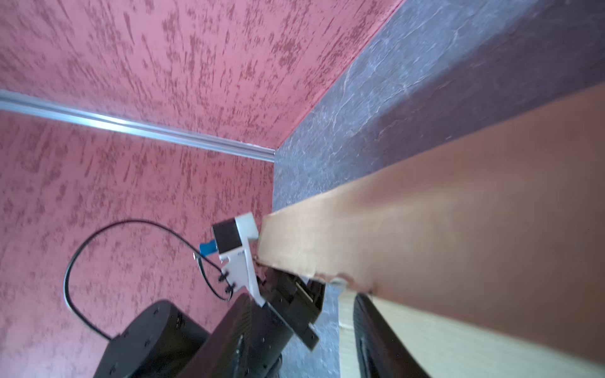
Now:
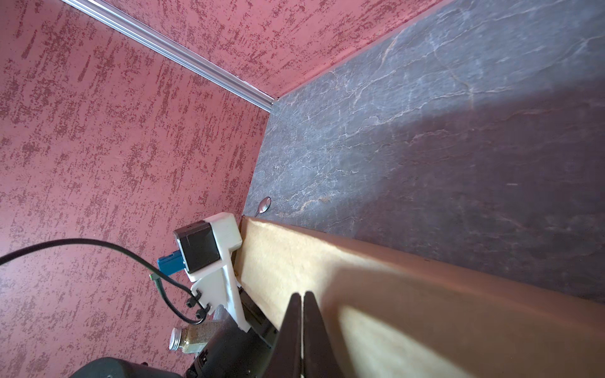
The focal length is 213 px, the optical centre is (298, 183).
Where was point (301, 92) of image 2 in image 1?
[294, 136]
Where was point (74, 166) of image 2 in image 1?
[125, 250]
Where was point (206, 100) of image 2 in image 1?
[220, 168]
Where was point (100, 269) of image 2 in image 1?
hidden
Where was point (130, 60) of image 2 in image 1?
[159, 155]
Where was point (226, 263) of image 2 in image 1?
moved
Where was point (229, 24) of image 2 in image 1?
[226, 104]
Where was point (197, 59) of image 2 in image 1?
[208, 138]
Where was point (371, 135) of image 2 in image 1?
[351, 145]
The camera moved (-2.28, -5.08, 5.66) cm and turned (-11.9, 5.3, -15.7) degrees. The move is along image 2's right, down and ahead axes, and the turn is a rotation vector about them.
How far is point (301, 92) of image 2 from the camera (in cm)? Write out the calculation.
Same point in image 1: (294, 136)
Lens distortion: small
With the camera's turn undone = (294, 136) rotated by (11.9, -5.3, 15.7) degrees = (294, 85)
Parallax in x = 294 - 301 = -7 px, too small to triangulate
Depth ≈ 53.1 cm
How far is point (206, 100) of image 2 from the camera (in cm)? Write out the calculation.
Same point in image 1: (220, 168)
Lens distortion: small
With the camera's turn undone = (220, 168) rotated by (11.9, -5.3, 15.7) degrees = (207, 95)
Parallax in y = 95 - 100 = -5 px, too small to triangulate
Depth ≈ 64.1 cm
